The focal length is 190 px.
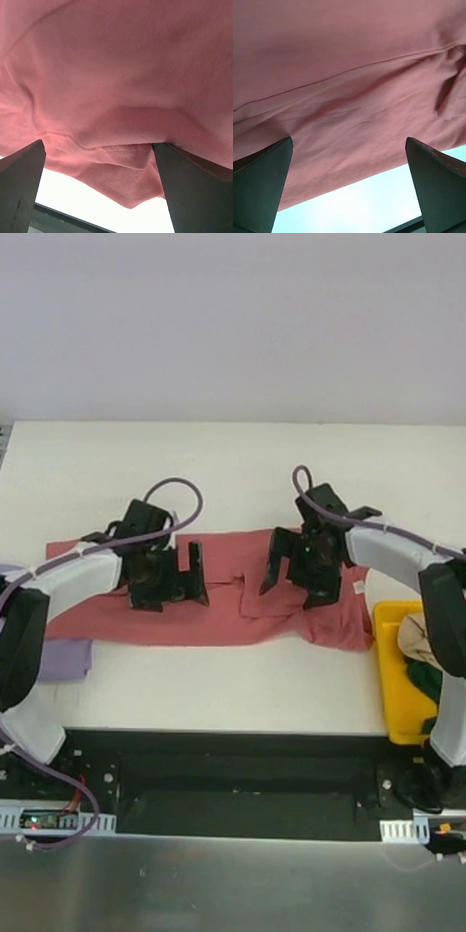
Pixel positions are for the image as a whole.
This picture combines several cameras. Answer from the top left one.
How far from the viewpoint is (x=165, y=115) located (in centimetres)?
13.9

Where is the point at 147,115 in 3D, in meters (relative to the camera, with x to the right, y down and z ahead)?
(0.022, -0.001, 0.144)

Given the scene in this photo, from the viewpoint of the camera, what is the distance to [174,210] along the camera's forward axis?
0.372 ft

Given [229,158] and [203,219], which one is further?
[229,158]

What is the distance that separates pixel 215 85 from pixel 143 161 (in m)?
0.082

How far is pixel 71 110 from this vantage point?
0.558ft

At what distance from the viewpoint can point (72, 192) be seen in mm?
277

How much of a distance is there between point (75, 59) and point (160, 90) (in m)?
0.066

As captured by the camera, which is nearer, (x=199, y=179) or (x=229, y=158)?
(x=199, y=179)

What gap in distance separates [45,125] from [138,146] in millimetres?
100

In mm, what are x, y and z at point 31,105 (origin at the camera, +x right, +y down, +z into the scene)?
(-86, -11, 185)

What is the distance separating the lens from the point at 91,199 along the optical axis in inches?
10.64

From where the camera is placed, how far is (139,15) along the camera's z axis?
4.37 inches

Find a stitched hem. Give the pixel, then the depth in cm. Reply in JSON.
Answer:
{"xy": [110, 150], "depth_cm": 17.5}

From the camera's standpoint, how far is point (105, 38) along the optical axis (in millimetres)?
125

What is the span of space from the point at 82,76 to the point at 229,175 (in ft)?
0.369

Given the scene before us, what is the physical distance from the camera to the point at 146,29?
115 mm

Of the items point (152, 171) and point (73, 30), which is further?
point (152, 171)
